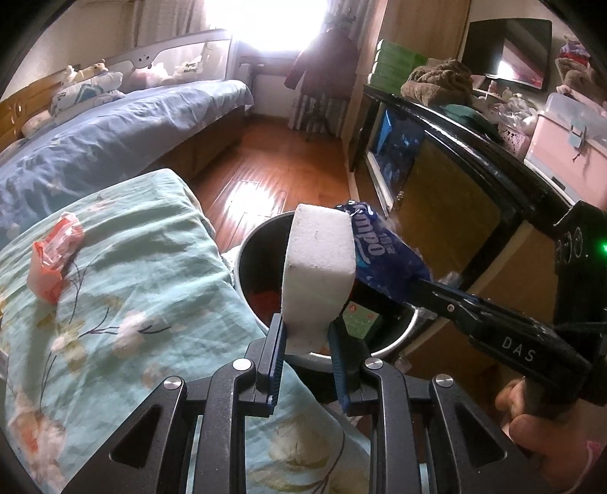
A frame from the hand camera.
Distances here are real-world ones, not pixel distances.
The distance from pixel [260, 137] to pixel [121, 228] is one hundred ninety-five centimetres.
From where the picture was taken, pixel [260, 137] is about one hundred eighty-five centimetres away.
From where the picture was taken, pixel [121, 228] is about twenty-one centimetres away.
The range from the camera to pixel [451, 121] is thirty-six centimetres.
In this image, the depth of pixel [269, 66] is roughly one hundred seventy-two centimetres.
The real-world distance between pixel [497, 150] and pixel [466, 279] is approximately twenty-one centimetres.
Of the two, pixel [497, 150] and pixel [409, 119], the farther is pixel [409, 119].
